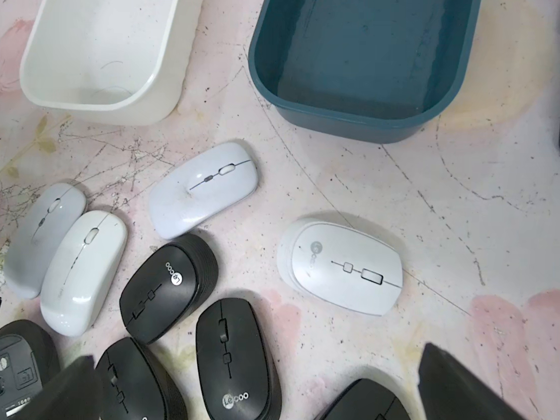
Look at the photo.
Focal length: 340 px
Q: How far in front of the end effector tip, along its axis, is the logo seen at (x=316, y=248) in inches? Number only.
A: 6.0
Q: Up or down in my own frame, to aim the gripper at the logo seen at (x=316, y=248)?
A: down
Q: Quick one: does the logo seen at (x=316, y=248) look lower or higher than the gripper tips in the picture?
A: higher
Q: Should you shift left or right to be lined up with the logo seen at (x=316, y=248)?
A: right
